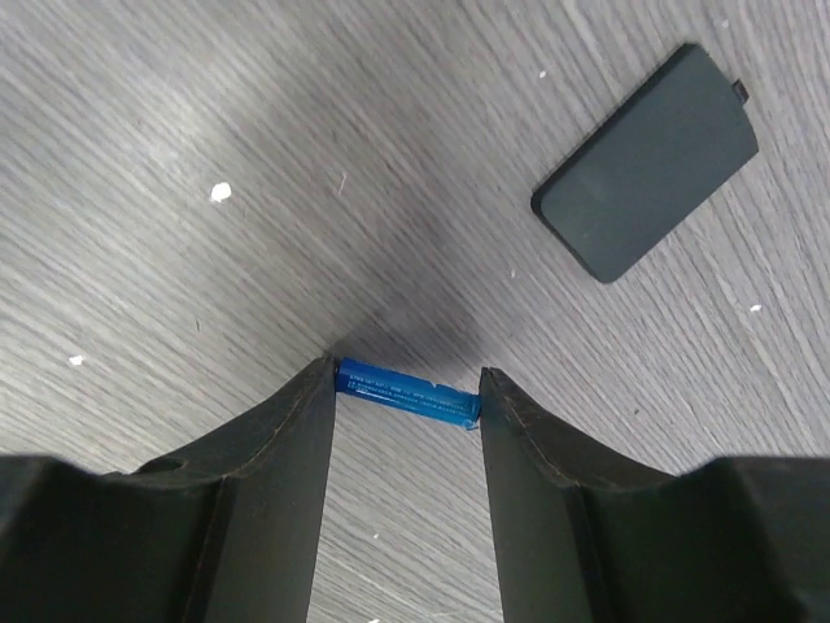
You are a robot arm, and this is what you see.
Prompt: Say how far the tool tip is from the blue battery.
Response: 0.4 inches.

